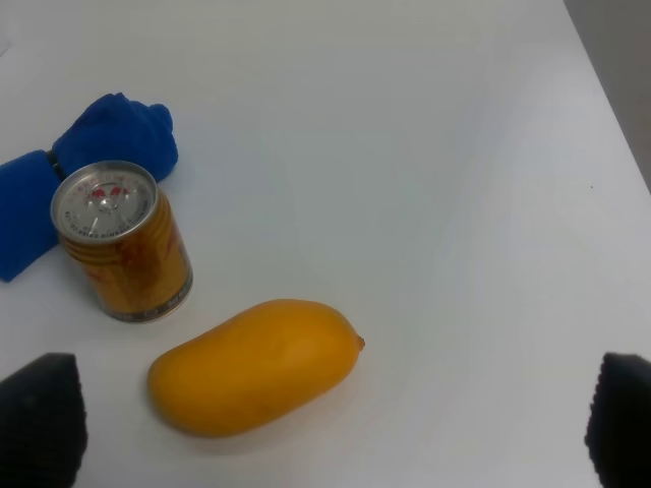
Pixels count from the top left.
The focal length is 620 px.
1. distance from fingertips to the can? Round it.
Right now, the can is 27 centimeters from the gripper tips.
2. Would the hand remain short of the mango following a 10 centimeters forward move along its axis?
Yes
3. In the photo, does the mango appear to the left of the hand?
Yes
